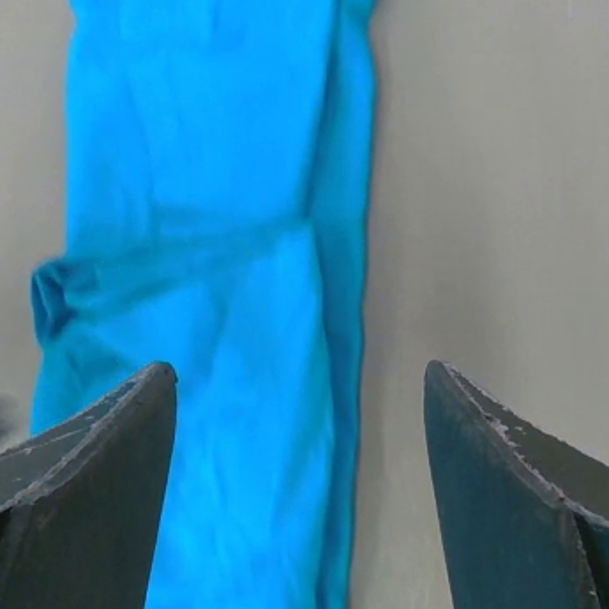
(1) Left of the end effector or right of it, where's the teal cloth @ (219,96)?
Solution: left
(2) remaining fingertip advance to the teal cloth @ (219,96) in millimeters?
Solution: 203 mm
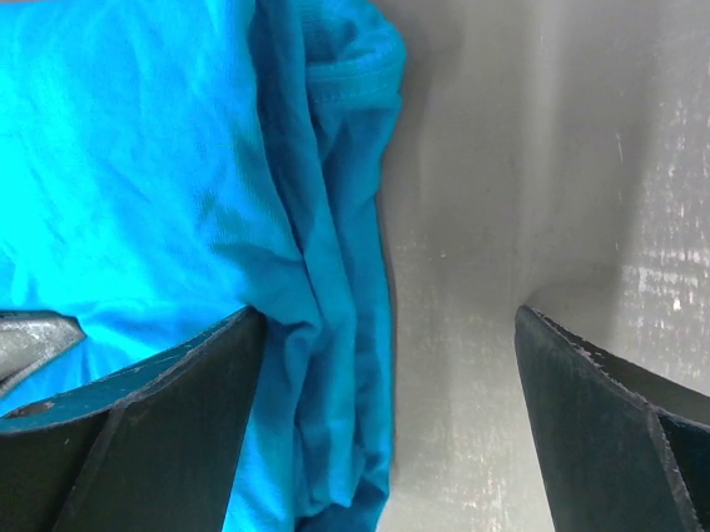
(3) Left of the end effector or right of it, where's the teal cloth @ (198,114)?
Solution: left
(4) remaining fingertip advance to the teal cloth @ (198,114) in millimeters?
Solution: 22 mm
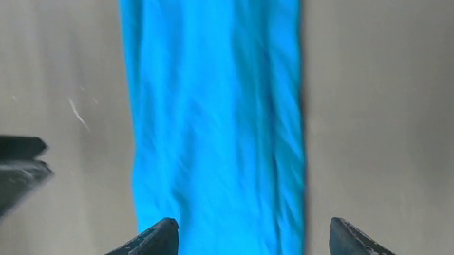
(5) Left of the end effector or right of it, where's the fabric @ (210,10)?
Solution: left
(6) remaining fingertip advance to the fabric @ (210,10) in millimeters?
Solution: 146 mm
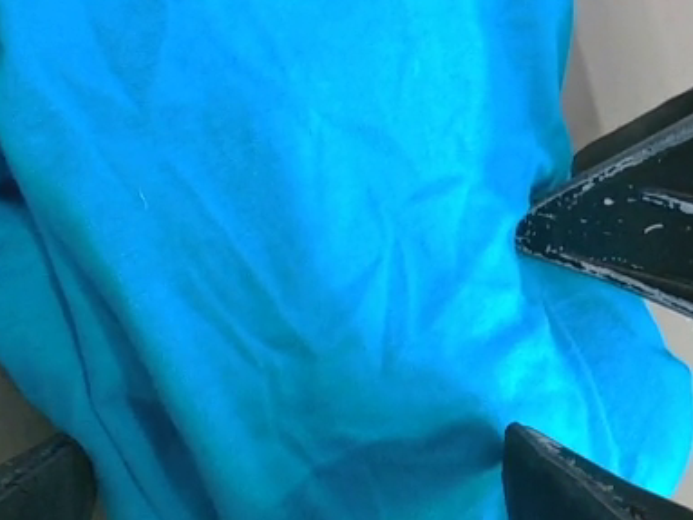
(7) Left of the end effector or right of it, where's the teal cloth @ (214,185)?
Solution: left
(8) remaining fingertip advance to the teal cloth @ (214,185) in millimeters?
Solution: 27 mm
